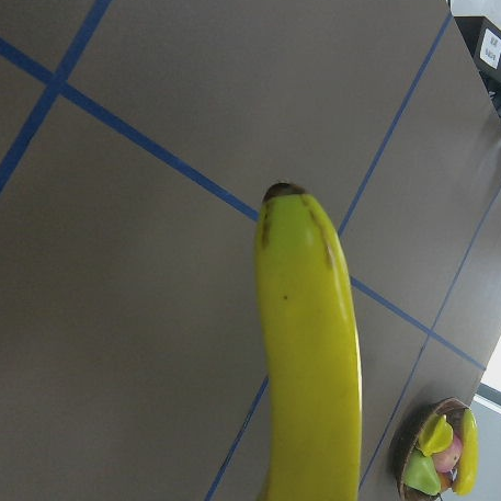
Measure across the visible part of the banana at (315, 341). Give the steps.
Physical span ≈ 3.3 cm
Edge pixels: (265, 342), (358, 341)
Span in pixels = √((358 − 265)² + (342 − 341)²) = 93 px
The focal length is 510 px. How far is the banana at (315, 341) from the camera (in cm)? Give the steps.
Distance = focal length × physical span / span in pixels = 510 × 3.3 / 93 = 18.1 cm
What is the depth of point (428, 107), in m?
0.743
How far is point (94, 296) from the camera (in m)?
0.444
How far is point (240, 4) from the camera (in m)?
0.467
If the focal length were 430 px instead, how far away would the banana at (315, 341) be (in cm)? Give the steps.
Distance = focal length × physical span / span in pixels = 430 × 3.3 / 93 = 15.3 cm
